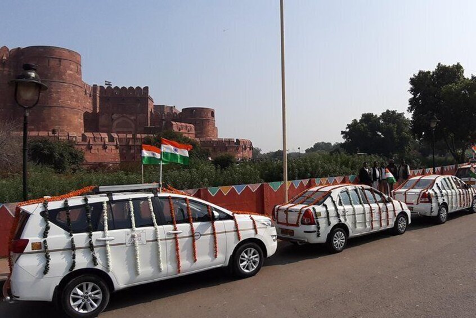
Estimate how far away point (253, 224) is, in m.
6.355
